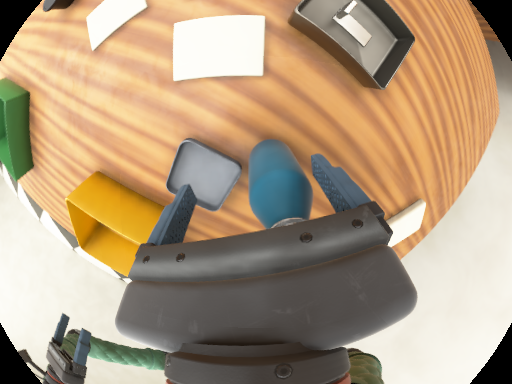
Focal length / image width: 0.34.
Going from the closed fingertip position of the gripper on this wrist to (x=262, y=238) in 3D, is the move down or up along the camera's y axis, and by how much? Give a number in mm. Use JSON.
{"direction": "down", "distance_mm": 29}

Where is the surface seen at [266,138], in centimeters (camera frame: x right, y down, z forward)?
(1.5, -7.6, 23.9)

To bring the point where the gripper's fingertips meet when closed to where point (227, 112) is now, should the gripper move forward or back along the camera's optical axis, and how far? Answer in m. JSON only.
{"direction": "forward", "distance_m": 0.063}

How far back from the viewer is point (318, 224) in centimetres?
6.2

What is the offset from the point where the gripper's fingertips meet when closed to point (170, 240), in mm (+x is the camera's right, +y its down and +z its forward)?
(-52, 44, -50)

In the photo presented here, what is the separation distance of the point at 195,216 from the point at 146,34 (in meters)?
0.33

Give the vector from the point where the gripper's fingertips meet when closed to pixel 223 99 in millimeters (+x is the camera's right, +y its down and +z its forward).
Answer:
(-38, -111, 53)

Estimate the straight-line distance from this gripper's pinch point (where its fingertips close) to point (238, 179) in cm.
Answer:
12.5

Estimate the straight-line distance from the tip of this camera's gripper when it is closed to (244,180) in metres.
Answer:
0.12

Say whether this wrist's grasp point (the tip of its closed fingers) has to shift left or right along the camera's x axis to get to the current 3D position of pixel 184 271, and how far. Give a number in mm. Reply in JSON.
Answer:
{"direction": "left", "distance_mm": 22}

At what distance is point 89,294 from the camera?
1606 millimetres

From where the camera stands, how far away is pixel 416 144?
23.8 centimetres

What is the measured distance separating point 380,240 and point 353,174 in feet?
0.88

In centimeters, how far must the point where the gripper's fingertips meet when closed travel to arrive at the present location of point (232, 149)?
11.0

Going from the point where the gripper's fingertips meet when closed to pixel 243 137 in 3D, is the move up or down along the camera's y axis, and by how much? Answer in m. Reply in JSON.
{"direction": "up", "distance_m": 0.065}

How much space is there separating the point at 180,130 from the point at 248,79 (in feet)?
0.39

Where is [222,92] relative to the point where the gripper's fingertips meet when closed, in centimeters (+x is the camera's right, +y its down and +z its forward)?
(-3.9, -11.9, 4.7)

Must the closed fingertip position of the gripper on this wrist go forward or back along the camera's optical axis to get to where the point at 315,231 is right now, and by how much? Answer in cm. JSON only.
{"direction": "back", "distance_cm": 9.3}

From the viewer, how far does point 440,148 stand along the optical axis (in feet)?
0.78

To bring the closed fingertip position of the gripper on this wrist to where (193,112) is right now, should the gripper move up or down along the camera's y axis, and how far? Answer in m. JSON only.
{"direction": "up", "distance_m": 0.098}
